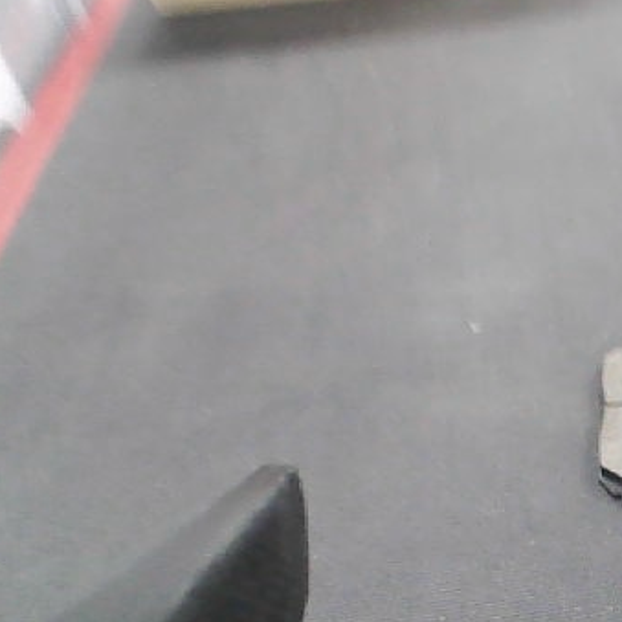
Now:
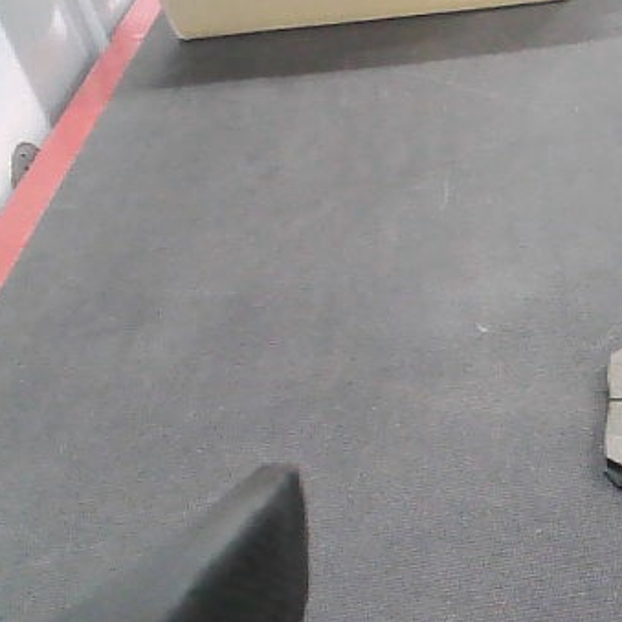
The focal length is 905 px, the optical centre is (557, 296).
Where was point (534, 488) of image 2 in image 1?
[528, 497]
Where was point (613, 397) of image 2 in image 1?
[608, 401]
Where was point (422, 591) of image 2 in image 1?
[416, 606]
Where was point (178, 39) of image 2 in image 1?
[158, 13]
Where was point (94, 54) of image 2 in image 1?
[72, 27]
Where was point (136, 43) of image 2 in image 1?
[115, 16]
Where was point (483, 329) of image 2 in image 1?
[475, 327]
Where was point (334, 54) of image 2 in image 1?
[320, 28]
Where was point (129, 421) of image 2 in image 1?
[116, 425]
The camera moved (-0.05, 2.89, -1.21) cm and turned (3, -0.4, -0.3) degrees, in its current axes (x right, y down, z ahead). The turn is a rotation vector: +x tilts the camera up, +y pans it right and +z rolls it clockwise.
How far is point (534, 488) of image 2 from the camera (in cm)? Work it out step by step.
Same point in image 1: (528, 497)
Lens distortion: small
With the camera's turn undone = (528, 497) rotated by (-3, 0.4, 0.3) degrees = (533, 547)
Shift in y = 547 - 488 = 59 px
Pixels from centre = 547 - 296 = 251 px
Depth = (focal length * move down - pixels from centre * move ahead) / shift = (905 * 2.89 - 251 * (-1.21)) / 59 = (2615.45 - (-303.71)) / 59 = 2919.16 / 59 = 49.5 cm
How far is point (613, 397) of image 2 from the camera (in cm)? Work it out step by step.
Same point in image 1: (608, 401)
Lens distortion: small
With the camera's turn undone = (608, 401) rotated by (-3, 0.4, 0.3) degrees = (614, 450)
Shift in y = 450 - 397 = 53 px
Pixels from centre = 450 - 296 = 154 px
Depth = (focal length * move down - pixels from centre * move ahead) / shift = (905 * 2.89 - 154 * (-1.21)) / 53 = (2615.45 - (-186.34)) / 53 = 2801.79 / 53 = 52.9 cm
